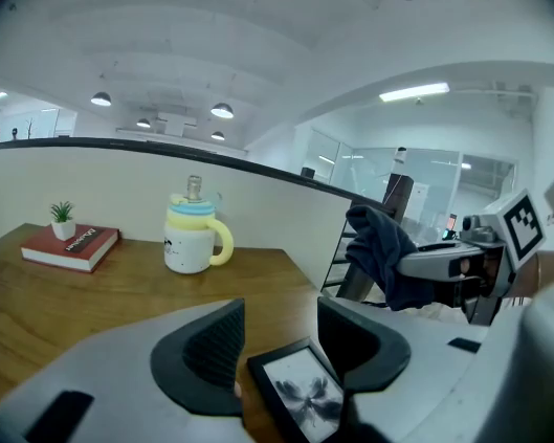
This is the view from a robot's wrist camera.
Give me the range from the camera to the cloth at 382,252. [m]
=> approx. 0.17 metres
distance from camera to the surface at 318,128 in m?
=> approx. 3.21 metres
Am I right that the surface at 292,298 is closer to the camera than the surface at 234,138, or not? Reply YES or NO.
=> YES
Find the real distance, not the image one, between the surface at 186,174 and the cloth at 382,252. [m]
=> approx. 0.47 metres
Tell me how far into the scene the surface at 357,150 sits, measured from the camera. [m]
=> approx. 3.57 metres
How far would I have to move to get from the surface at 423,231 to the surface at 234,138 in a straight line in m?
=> approx. 5.92 metres
